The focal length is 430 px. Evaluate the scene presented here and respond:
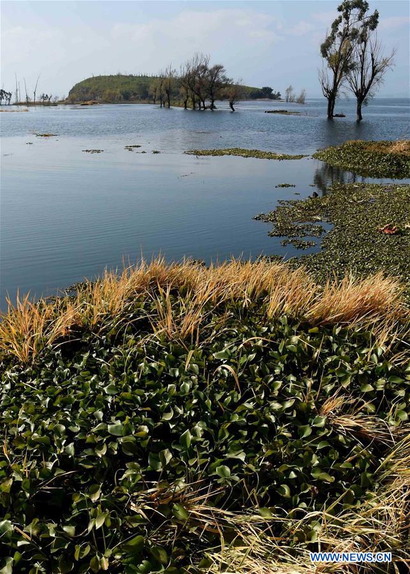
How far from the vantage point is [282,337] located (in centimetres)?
374

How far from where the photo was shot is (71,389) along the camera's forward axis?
3.19 meters

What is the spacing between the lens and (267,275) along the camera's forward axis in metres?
4.62

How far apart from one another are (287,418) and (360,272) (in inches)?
173

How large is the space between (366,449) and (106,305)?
2.60 meters

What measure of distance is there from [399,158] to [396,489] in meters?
18.4

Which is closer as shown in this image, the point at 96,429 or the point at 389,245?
the point at 96,429

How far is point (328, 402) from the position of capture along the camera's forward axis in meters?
3.09

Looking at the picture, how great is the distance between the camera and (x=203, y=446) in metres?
2.72

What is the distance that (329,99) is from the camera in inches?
1826

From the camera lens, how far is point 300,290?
437 cm

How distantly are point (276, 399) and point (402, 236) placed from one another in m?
6.68

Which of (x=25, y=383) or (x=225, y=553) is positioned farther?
(x=25, y=383)

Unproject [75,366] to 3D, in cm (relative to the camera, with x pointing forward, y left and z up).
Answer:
(346, 104, -64)

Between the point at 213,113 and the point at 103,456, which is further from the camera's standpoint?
the point at 213,113

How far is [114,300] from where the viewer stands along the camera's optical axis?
417 centimetres

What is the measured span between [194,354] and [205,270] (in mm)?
1963

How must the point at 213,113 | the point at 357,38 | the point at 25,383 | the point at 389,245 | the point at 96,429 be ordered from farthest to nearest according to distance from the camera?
the point at 213,113, the point at 357,38, the point at 389,245, the point at 25,383, the point at 96,429

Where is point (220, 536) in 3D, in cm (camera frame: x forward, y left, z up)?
(238, -8, -138)

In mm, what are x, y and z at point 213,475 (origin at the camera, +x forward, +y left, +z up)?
(2627, -55, -1154)

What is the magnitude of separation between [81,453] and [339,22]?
4993 cm

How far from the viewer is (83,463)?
103 inches

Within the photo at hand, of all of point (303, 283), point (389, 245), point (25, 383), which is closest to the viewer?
point (25, 383)
